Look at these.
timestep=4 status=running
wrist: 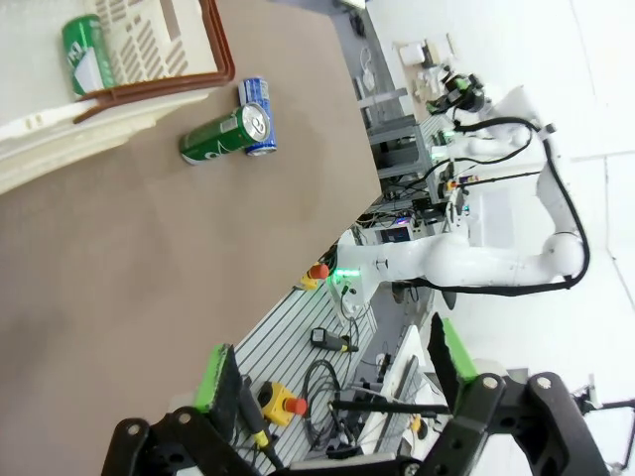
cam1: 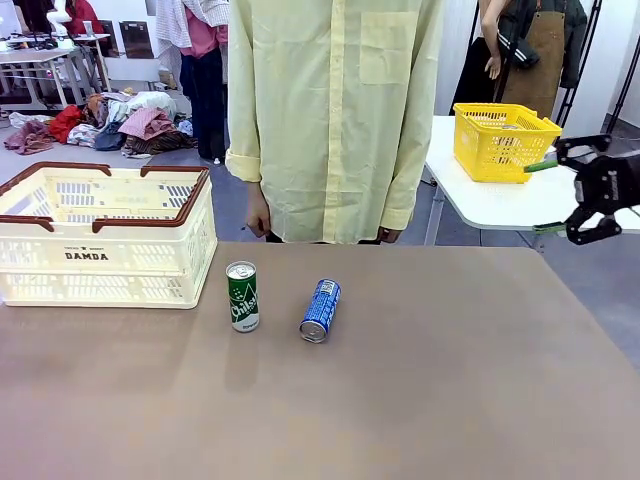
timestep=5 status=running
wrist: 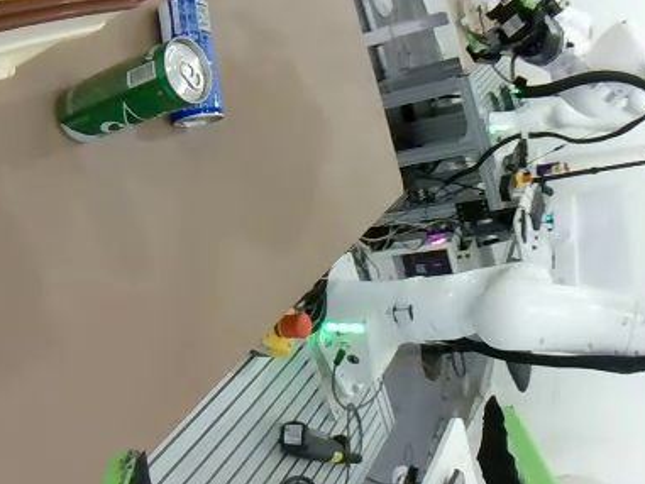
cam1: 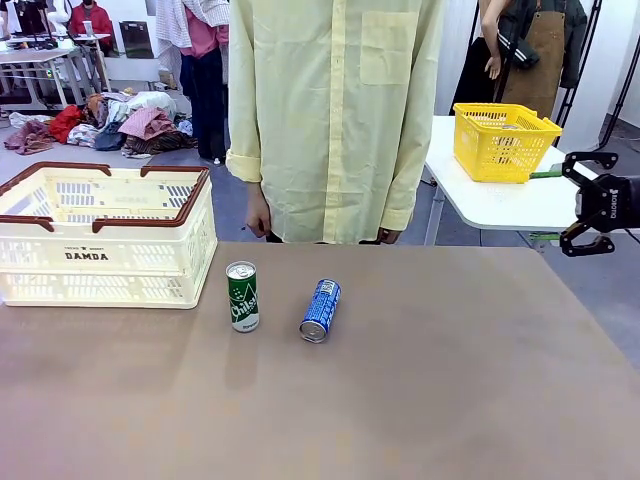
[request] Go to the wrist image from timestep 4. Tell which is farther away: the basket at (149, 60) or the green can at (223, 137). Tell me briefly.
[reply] the green can
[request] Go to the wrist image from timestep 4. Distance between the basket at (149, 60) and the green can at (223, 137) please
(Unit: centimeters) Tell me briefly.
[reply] About 14 centimeters apart.
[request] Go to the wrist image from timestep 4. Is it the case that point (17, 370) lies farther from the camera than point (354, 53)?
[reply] No
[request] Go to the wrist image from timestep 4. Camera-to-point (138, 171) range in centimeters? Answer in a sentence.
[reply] The depth is 43 centimeters.
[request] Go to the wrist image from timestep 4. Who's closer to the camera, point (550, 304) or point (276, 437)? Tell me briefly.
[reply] Point (276, 437), I think.
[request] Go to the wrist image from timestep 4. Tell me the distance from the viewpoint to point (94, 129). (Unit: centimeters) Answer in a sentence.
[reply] Point (94, 129) sits about 24 centimeters away.
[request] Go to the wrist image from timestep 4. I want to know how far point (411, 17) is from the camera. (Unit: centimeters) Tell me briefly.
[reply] Somewhere near 361 centimeters.
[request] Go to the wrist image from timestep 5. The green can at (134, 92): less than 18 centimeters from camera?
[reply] No
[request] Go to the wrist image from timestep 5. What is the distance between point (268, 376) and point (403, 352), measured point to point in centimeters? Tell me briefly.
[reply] 238 centimeters
